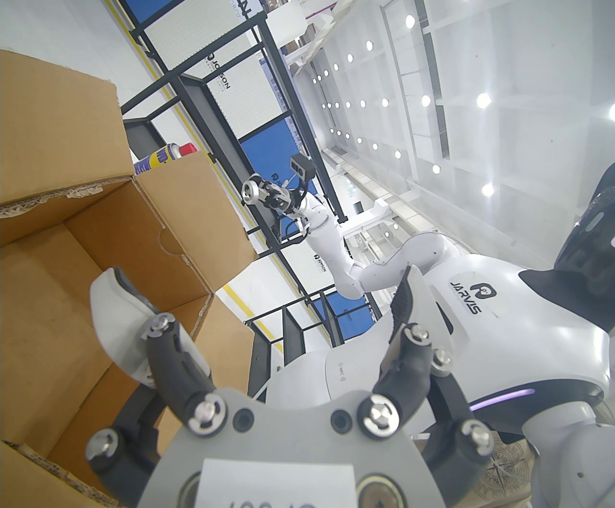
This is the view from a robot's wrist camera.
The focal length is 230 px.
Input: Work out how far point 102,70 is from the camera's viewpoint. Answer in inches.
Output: Approximately 58.0 inches.
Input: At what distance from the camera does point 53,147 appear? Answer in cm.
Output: Approximately 19.6 centimeters.
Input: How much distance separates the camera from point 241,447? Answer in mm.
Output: Approximately 55 millimeters.
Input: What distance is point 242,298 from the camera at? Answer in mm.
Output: Approximately 2165 millimeters.
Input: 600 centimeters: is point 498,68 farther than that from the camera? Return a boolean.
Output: False
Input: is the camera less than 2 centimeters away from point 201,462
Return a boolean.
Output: False
